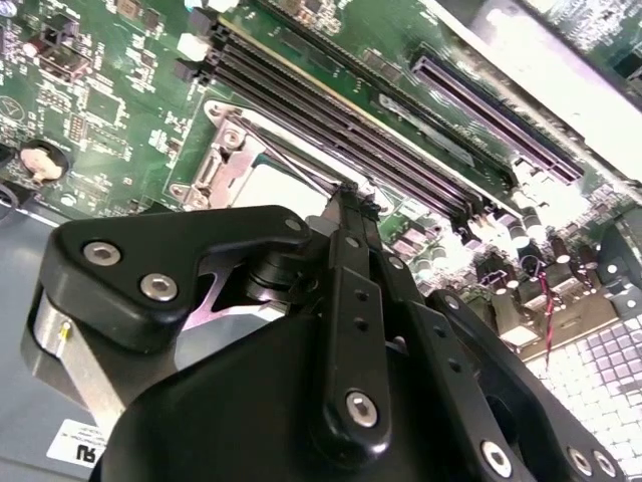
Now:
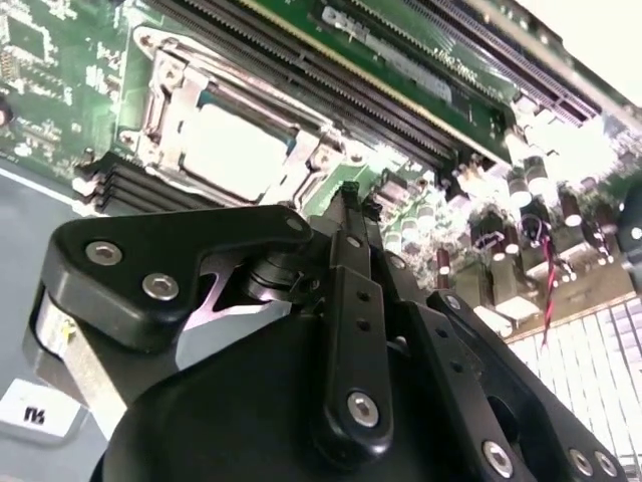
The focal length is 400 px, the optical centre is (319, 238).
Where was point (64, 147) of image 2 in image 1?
[111, 197]
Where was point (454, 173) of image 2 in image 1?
[469, 221]
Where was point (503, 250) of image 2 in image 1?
[504, 285]
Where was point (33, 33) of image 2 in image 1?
[110, 102]
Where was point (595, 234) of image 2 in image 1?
[578, 270]
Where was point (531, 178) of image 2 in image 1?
[529, 224]
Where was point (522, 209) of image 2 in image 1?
[519, 250]
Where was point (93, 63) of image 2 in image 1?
[159, 128]
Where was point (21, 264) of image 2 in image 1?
hidden
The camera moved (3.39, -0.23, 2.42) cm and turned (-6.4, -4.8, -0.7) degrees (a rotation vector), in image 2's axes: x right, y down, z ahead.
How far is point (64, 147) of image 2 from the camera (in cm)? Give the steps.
Match in image 1: (111, 197)
Lens distortion: small
Without the rotation = (111, 197) rotated by (6.4, 4.8, 0.7) degrees = (149, 151)
Shift in x = 149 − 64 = 85 px
Pixels from centre = 149 − 319 = -170 px
Depth = (focal length × move right − pixels from centre × move ahead) ÷ shift = (400 × 3.39 − (-170) × 2.42) ÷ 85 = (1356 − (-411.4)) ÷ 85 = 1767.4 ÷ 85 = 20.8 cm
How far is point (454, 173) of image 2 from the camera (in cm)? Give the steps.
Match in image 1: (469, 221)
Lens distortion: small
Without the rotation = (469, 221) rotated by (6.4, 4.8, 0.7) degrees = (511, 177)
Shift in x = 511 − 454 = 57 px
Pixels from centre = 511 − 319 = 192 px
Depth = (focal length × move right − pixels from centre × move ahead) ÷ shift = (400 × 3.39 − 192 × 2.42) ÷ 57 = (1356 − 464.64) ÷ 57 = 891.36 ÷ 57 = 15.6 cm
